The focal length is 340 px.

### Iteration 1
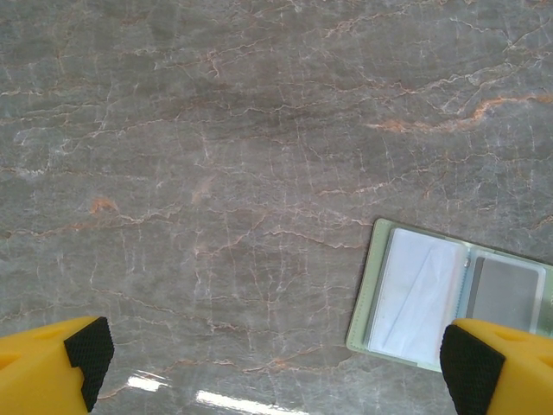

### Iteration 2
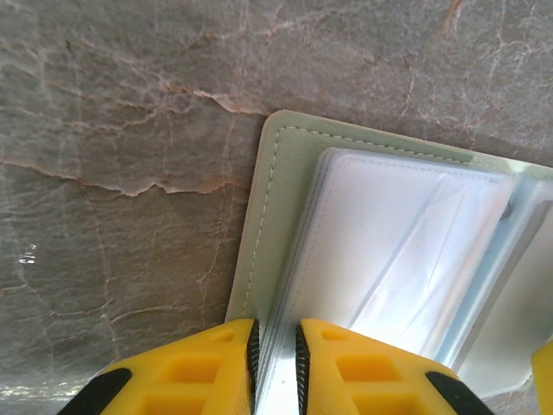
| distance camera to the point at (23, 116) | 2.4 inches. |
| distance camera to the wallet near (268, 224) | 3.4 inches. |
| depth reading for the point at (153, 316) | 3.4 inches. |
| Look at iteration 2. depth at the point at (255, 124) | 3.0 inches. |
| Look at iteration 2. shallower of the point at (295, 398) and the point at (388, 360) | The point at (388, 360). |
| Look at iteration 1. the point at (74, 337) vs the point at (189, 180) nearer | The point at (74, 337). |
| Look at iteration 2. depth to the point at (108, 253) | 3.0 inches. |
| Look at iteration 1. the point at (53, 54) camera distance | 10.3 inches. |
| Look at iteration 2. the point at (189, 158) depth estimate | 2.9 inches. |
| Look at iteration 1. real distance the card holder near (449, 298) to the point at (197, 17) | 11.8 inches. |
